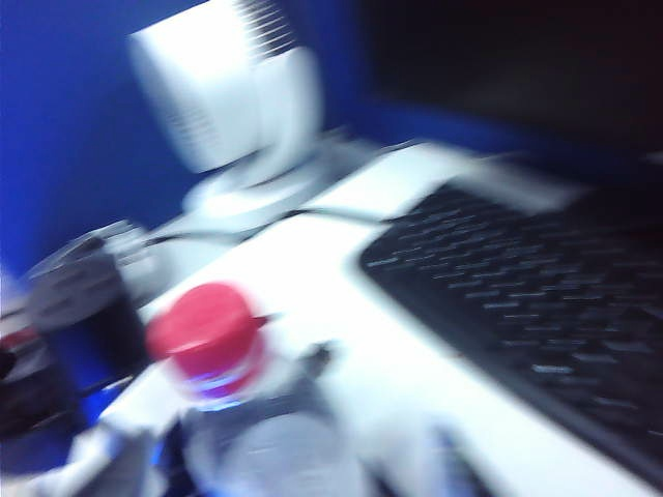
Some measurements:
what's the forward distance to the cap @ column 204, row 329 from the fingertips along the gripper's pointing direction
~0.044 meters
Sideways move to line up with the cap @ column 204, row 329, please.
Left by 0.031 meters
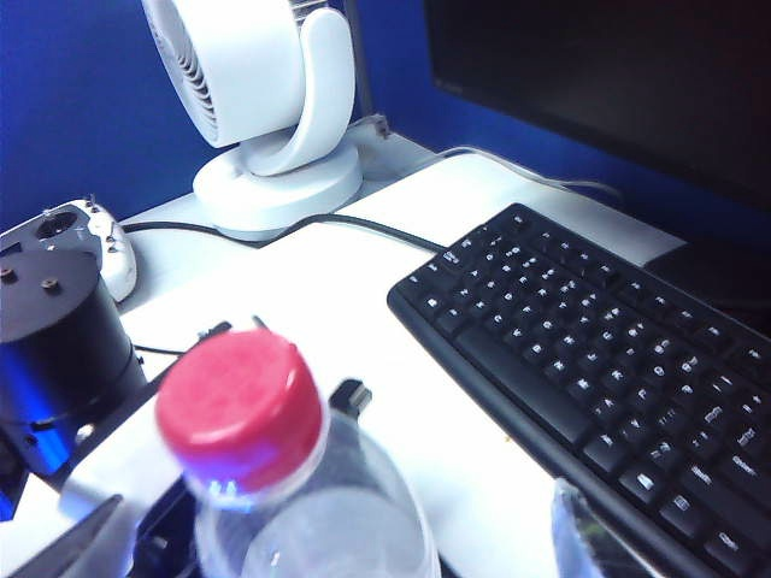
what's the forward distance to the cap from the fingertips along the gripper's pointing direction
~0.012 meters
Sideways move to line up with the cap, please.
Left by 0.019 meters
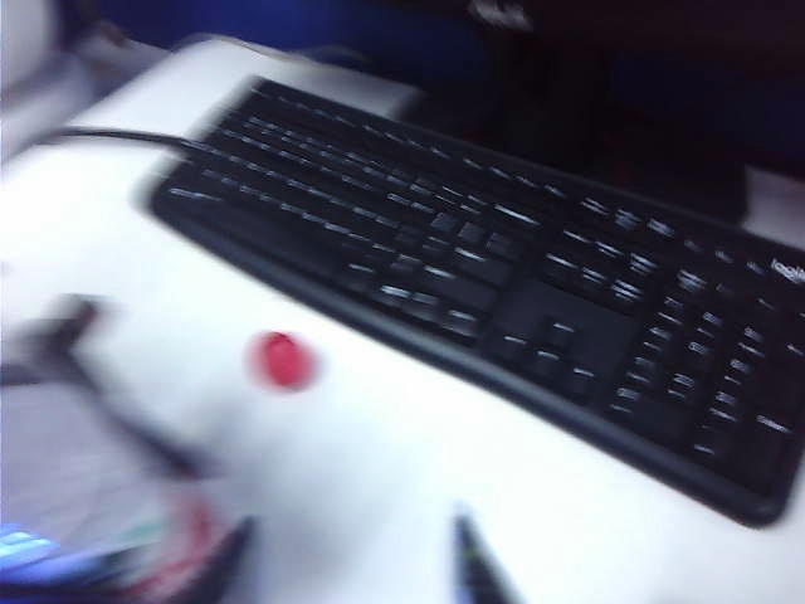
what's the forward distance to the cap @ column 286, row 360 from the fingertips along the gripper's pointing direction
~0.191 meters
Sideways move to line up with the cap @ column 286, row 360, please.
Left by 0.064 meters
